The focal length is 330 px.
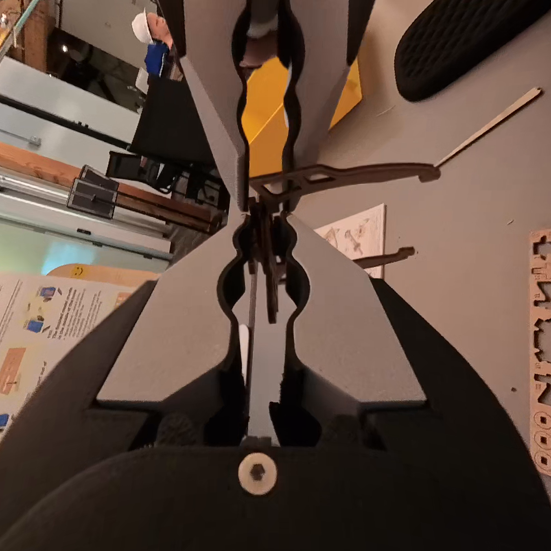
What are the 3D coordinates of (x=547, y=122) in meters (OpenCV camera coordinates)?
(0.222, -0.127, 0.263)

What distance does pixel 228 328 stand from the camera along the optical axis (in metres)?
0.081

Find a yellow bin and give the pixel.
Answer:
(271,108)

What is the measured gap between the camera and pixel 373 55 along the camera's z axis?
1.575 ft

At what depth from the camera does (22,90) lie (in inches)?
181.64

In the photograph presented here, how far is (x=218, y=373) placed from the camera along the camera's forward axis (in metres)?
0.072

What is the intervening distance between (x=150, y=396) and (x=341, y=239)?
1.320 feet

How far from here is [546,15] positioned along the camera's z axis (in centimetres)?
27.8

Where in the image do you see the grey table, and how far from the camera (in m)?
(470, 299), 0.288 m

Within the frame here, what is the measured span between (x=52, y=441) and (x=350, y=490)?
0.169ft

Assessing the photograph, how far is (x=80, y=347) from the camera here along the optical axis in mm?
76

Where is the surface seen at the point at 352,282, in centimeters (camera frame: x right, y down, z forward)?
(2.2, 0.1, 9.5)

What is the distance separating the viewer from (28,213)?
11.974 ft

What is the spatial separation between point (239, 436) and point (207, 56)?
0.491 meters

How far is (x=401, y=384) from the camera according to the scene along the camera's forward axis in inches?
2.76

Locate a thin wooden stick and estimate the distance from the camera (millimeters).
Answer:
[493,123], 297 millimeters

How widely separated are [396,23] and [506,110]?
277 millimetres
